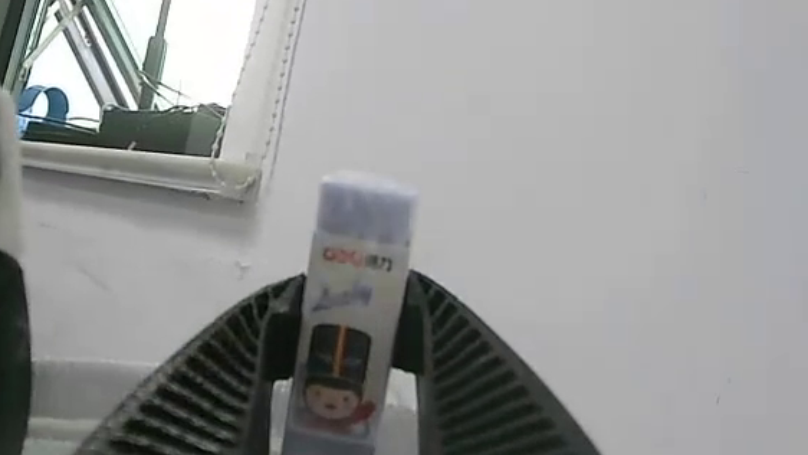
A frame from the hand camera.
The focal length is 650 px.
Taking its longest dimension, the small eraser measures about 0.7 in.
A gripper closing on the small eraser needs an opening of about 0.5 in.
